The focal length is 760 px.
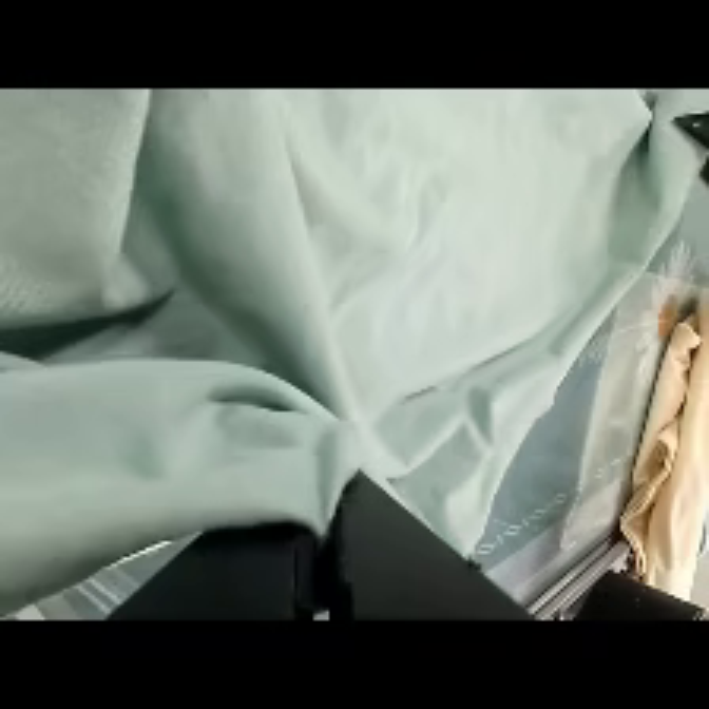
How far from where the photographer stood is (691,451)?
631 millimetres

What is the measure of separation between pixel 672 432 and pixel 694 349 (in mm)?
71

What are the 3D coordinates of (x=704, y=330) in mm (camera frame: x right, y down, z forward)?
(298, -29, 606)

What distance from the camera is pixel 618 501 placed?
0.62m

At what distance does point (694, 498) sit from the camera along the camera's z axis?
65.8cm

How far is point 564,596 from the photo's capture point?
56.5 centimetres

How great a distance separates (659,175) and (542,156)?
0.446ft

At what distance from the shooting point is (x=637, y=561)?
667 mm

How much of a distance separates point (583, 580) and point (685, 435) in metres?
0.15

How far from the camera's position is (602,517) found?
23.57 inches

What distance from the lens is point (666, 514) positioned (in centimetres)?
64.7

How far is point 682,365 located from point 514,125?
36.0cm

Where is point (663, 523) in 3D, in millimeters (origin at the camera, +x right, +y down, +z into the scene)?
(284, 134, 650)

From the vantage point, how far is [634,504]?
642 millimetres

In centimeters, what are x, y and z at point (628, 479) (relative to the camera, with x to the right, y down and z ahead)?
(24.4, 9.3, 62.4)

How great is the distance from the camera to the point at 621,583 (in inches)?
24.16
